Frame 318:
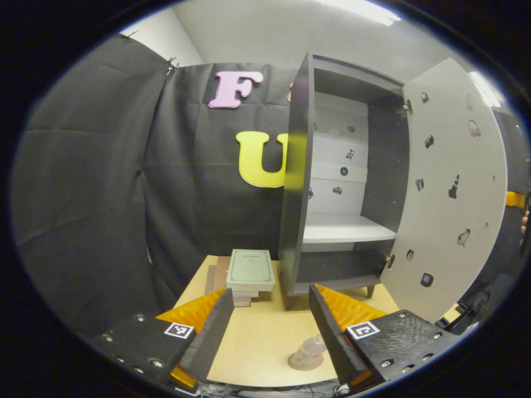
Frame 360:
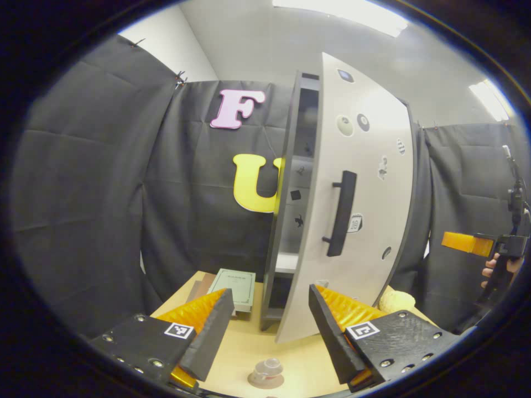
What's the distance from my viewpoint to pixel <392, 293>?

Approximately 56 cm

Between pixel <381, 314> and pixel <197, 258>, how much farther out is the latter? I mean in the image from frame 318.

Approximately 88 cm

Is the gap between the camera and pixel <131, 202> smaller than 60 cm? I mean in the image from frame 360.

No

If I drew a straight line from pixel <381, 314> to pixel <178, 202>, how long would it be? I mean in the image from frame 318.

Approximately 100 cm

